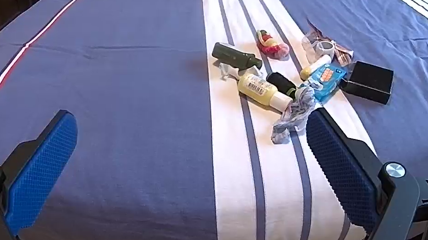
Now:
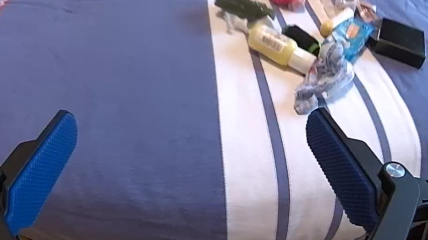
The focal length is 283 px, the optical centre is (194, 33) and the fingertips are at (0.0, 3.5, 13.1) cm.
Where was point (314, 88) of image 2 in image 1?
[287, 123]
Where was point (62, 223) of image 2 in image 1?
[85, 227]
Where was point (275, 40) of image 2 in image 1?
[259, 85]
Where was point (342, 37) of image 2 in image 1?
[317, 81]
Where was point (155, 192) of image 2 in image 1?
[161, 200]
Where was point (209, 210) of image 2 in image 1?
[202, 213]
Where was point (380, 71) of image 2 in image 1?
[348, 108]
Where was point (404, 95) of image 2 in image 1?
[368, 127]
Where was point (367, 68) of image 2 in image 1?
[337, 105]
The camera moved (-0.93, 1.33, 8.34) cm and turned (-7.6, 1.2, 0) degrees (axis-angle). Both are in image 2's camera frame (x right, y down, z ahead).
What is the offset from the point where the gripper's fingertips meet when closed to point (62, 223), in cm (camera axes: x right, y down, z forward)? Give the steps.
Same point in image 1: (85, 227)
Lens distortion: too large to triangulate
Depth ≈ 19.9 cm
Right of the camera ≈ -12.4 cm
Down from the camera ≈ 17.9 cm
Offset = (right, down, depth) − fingertips = (-12.4, 17.9, 19.9) − (0.0, 3.5, 13.1) = (-12.4, 14.4, 6.8) cm
Would closing now pinch that exact spot? no
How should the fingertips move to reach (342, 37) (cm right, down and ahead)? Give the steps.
Same point in image 1: (317, 81)
Lens distortion: too large to triangulate
Depth ≈ 31.5 cm
Right of the camera ≈ 18.4 cm
Down from the camera ≈ 0.6 cm
Offset = (right, down, depth) − fingertips = (18.4, 0.6, 31.5) − (0.0, 3.5, 13.1) = (18.4, -2.9, 18.4) cm
Would closing now pinch that exact spot? no
